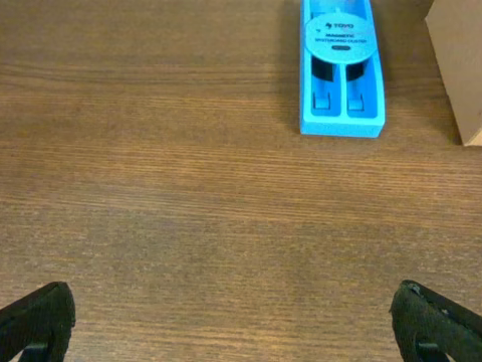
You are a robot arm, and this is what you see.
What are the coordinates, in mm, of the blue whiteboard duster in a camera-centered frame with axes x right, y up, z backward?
(71, 70, -221)
